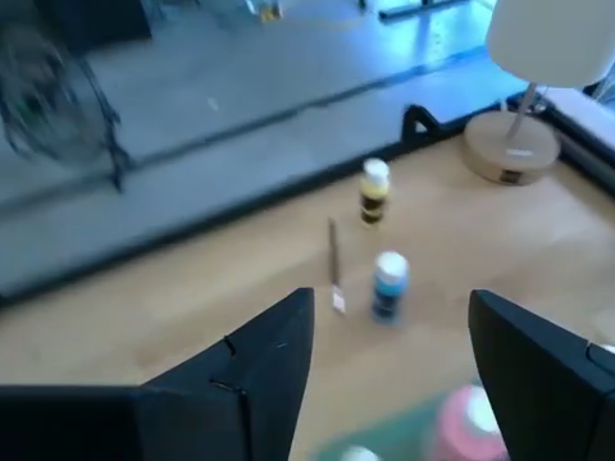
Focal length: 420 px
Query: With y measured upward from the image's bottom edge, which of the pink bottle at column 467, row 437 or the blue paint bottle at column 392, row 264 comes first when sorting by y descending?
Result: the blue paint bottle
Query: Say someone nudges the pink bottle at column 467, row 437 straight away from the middle of the picture. Would it slide left or right?
Result: right
Query: In OpenGL-style texture coordinates with v = 0 at the bottom of the image, which has the greater v, the pink bottle at column 467, row 437 or the blue paint bottle at column 392, row 264?
Result: the blue paint bottle
Query: If the arm jogs its gripper a bit to the right in the camera image, does that move it away from or toward the pink bottle at column 467, row 437?
Result: toward
